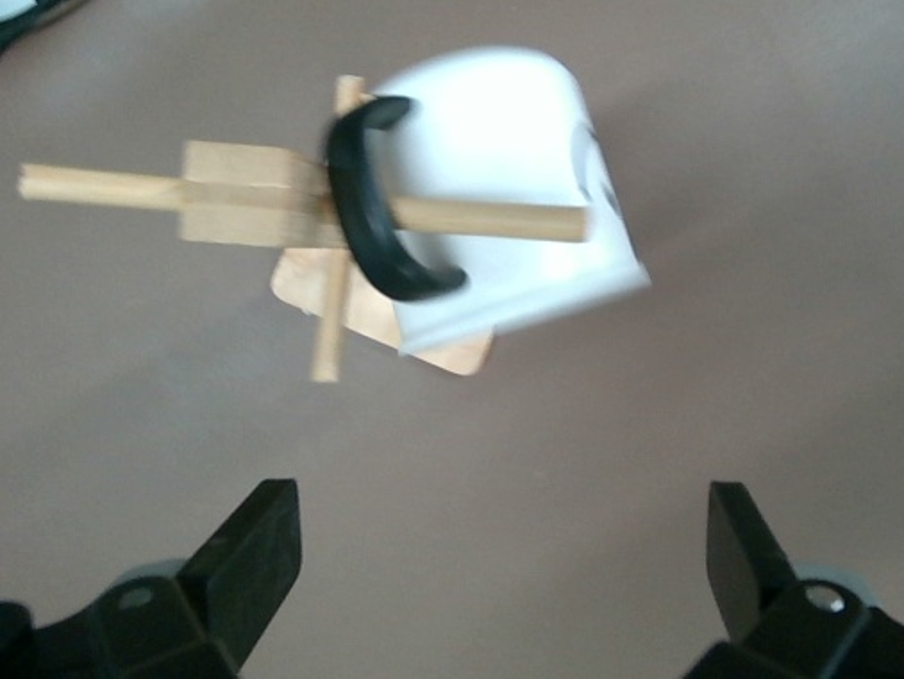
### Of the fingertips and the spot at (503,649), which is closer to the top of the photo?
the fingertips

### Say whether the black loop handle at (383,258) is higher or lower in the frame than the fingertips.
higher

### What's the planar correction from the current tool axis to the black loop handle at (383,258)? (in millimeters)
left by 35, then up by 60

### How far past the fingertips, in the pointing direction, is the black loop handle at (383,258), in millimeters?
31

